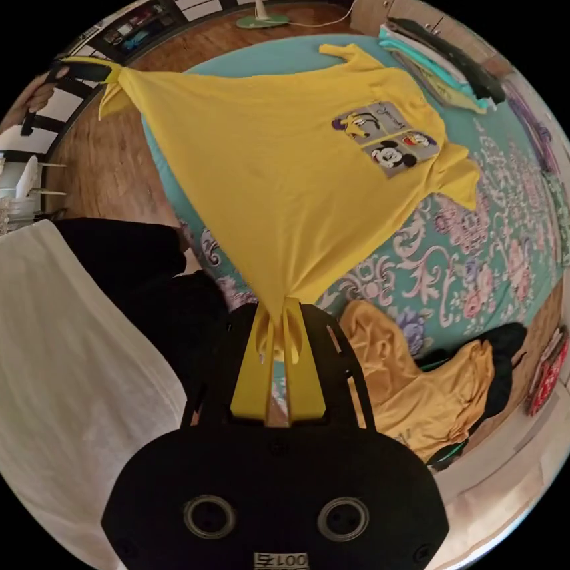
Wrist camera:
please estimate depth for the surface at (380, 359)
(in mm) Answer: 321
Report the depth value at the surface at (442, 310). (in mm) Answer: 356
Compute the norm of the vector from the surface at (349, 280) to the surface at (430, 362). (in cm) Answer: 32.6
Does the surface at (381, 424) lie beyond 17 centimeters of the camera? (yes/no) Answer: Yes.
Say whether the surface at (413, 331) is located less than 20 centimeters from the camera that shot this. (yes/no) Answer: No.
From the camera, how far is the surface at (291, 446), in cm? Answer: 4.1
